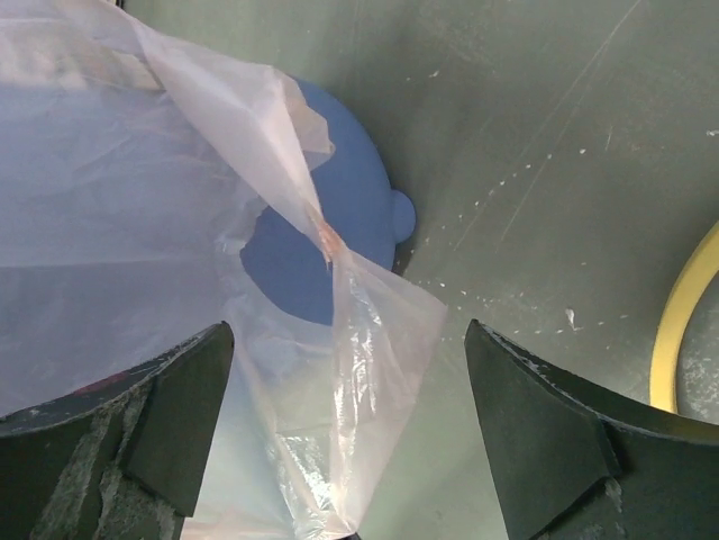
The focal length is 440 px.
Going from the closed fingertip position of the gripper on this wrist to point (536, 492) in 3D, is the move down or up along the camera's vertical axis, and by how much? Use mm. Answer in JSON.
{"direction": "down", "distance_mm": 28}

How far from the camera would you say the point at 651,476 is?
0.193 ft

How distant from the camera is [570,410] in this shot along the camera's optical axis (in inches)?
3.20

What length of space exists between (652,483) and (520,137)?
20.9cm

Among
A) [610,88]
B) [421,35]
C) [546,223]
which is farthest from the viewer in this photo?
[421,35]

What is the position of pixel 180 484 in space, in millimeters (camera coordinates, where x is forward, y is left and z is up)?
(107, 44, -52)

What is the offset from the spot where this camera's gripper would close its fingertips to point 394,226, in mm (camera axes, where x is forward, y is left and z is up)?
(129, -26, 50)

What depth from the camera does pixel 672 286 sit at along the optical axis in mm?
203

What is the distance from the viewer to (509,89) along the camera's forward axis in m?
0.234

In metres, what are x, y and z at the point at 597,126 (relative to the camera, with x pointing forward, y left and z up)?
(0.210, -0.114, 0.071)

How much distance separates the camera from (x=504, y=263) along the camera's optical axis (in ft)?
0.845

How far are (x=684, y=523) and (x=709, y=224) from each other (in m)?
0.180

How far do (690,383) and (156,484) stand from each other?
9.04 inches

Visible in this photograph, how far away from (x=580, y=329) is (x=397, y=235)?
11.9 cm

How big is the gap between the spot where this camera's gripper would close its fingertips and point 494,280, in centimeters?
14.4

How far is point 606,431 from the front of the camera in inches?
2.75

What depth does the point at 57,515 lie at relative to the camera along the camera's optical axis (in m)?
0.064

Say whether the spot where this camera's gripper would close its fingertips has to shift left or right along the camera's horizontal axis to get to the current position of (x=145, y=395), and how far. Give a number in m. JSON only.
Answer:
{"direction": "left", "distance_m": 0.040}

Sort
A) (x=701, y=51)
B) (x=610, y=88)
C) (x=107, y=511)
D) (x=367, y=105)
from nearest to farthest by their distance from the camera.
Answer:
(x=107, y=511), (x=701, y=51), (x=610, y=88), (x=367, y=105)

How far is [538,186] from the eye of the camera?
0.770ft

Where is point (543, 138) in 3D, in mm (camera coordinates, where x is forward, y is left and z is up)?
(228, -96, 70)

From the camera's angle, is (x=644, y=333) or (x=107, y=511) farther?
(x=644, y=333)

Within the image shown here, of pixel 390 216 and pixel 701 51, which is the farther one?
pixel 390 216

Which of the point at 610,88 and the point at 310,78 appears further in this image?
the point at 310,78

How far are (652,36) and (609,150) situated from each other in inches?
1.91

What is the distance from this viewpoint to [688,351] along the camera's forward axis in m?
0.204

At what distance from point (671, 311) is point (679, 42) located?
0.372ft
